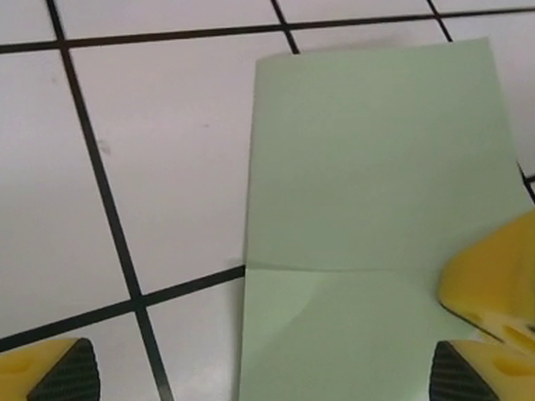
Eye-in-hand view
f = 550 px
Question: the paper plane @ (x=372, y=162) less than 99 mm from the end effector fingertips
Answer: no

